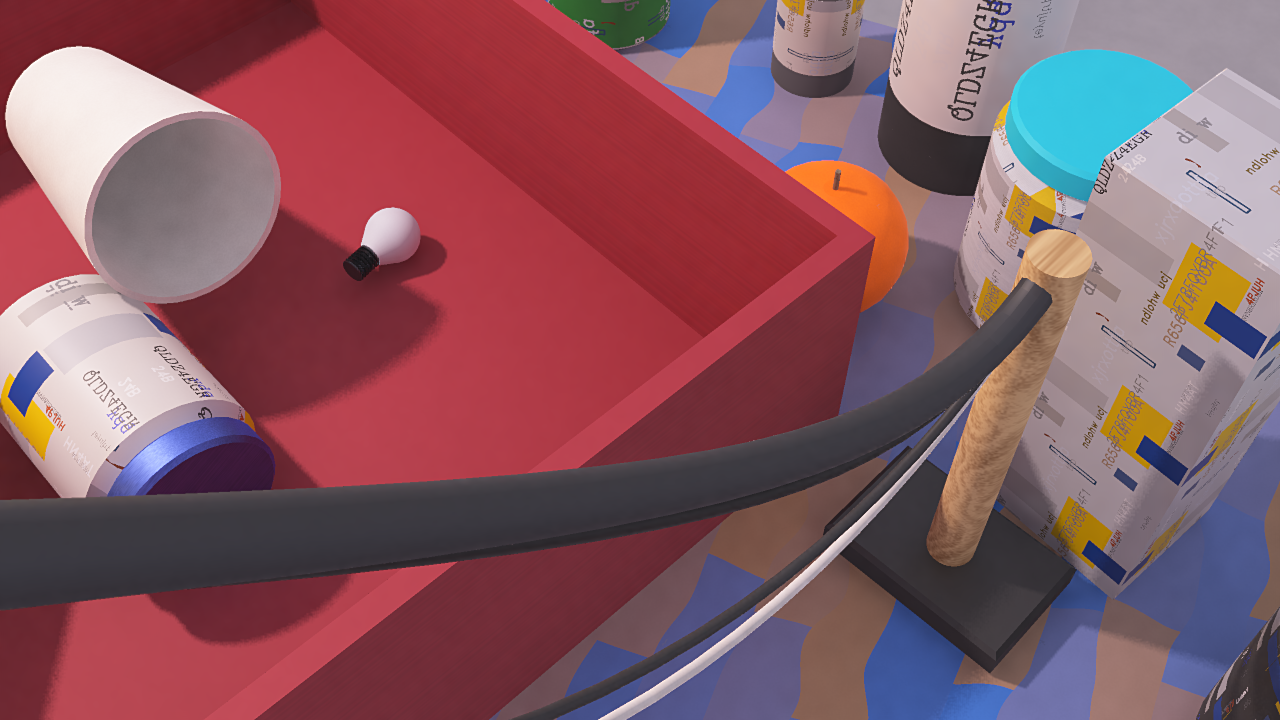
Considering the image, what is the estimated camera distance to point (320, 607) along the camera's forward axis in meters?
0.54

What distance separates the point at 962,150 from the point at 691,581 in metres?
0.25

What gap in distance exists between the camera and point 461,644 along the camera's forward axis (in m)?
0.45

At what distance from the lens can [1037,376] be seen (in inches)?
17.13

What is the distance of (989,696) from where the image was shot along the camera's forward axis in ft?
1.70

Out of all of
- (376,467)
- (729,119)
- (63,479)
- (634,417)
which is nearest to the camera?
(634,417)

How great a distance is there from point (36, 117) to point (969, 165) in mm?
413

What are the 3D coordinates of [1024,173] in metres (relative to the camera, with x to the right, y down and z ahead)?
(0.152, -0.074, 0.546)

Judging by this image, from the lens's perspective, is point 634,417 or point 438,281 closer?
point 634,417

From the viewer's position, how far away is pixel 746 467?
295 millimetres

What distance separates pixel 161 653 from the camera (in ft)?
1.72

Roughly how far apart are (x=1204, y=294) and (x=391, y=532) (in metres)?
0.31

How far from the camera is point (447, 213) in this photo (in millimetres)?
660

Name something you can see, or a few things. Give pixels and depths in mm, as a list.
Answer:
- box (1161, 338): 442 mm
- jar (119, 399): 505 mm

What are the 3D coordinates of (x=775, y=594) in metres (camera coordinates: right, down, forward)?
(0.053, 0.092, 0.542)

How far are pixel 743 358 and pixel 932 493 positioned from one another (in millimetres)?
124

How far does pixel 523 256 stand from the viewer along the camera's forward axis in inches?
25.34

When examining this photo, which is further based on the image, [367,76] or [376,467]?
[367,76]
